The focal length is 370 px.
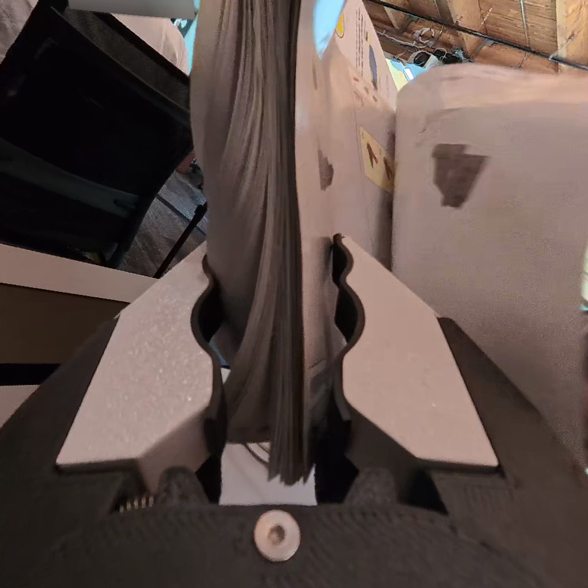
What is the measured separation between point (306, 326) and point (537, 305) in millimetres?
113

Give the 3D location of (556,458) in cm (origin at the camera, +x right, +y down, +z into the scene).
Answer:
(4.3, 2.7, 6.5)

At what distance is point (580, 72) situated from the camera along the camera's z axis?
3.683 m

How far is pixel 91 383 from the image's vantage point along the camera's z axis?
0.245 ft

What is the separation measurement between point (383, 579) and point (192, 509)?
26mm

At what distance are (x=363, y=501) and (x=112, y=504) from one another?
3.8 centimetres

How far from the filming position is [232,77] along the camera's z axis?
9.3 cm

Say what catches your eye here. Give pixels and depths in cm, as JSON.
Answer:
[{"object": "black chair", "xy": [66, 131], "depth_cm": 84.2}, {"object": "thick instruction booklet", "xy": [268, 121], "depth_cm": 9.5}]

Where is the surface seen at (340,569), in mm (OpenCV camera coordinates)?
(5, 34, 48)

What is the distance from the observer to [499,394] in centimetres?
7.6

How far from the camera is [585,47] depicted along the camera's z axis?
3613 millimetres

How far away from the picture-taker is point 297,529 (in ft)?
0.170

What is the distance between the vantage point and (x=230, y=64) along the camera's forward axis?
92mm

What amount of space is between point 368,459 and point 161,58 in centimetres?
99.7

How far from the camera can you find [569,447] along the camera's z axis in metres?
0.134
